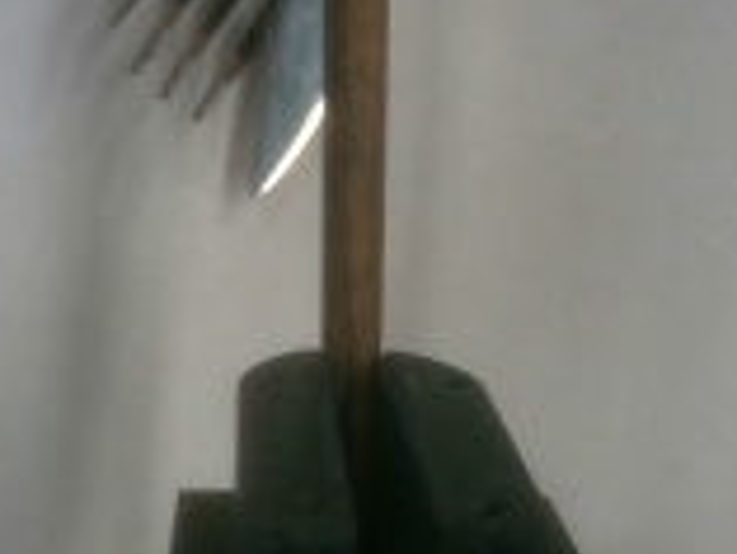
<question>quick q: the spot at 105,21 under 3 inches from the cam?</question>
<answer>no</answer>
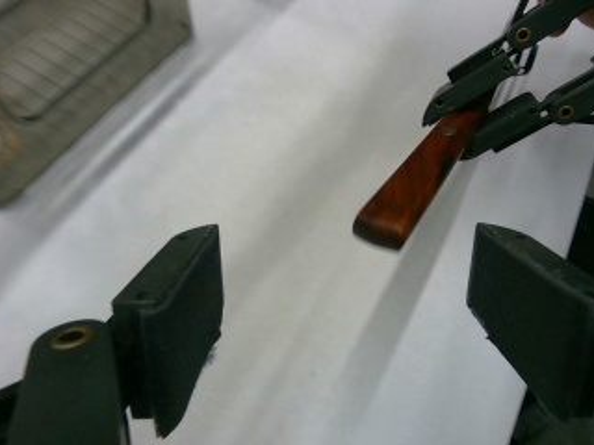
<question>quick q: the spot at 418,171 under 8 inches from the cam?</question>
<answer>yes</answer>
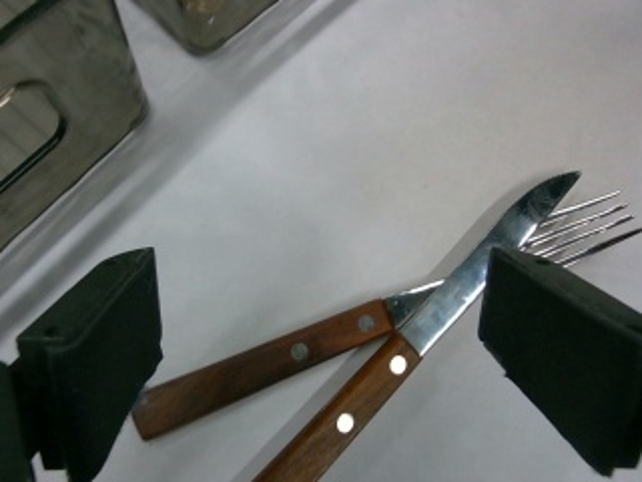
<question>quick q: the wooden-handled fork located at 283,356 under 8.6 inches from the cam?</question>
<answer>yes</answer>
